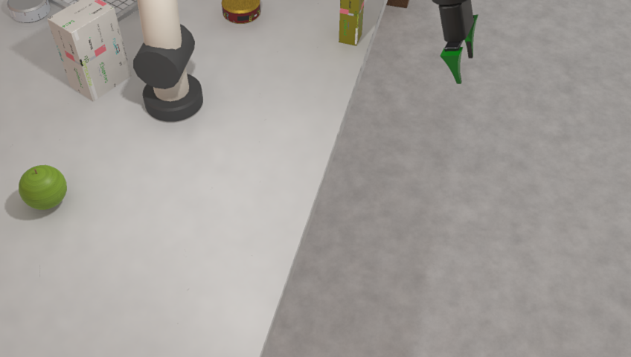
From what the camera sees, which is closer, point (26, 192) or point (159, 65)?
point (26, 192)

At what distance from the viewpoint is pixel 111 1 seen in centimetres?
155.5

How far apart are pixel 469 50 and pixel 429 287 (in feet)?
3.31

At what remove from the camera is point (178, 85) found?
1.30m

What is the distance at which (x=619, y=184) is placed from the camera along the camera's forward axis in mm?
2299

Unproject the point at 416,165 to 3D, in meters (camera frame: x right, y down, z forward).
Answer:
(0.342, -0.044, 2.350)

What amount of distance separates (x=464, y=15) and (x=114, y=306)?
0.70 meters

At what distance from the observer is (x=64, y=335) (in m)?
1.03

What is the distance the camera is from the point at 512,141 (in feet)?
7.96

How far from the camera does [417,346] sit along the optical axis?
1.91m

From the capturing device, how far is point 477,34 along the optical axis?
2.82 meters

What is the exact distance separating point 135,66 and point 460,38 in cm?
57.1

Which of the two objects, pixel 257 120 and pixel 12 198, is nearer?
pixel 12 198

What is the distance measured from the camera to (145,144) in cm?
128.9

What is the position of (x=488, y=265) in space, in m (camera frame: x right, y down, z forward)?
(0.520, 0.263, 2.085)

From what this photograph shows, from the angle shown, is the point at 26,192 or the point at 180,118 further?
the point at 180,118

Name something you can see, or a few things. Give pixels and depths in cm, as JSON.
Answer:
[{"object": "can", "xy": [241, 10], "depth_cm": 150.5}]

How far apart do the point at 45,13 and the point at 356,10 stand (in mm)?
692
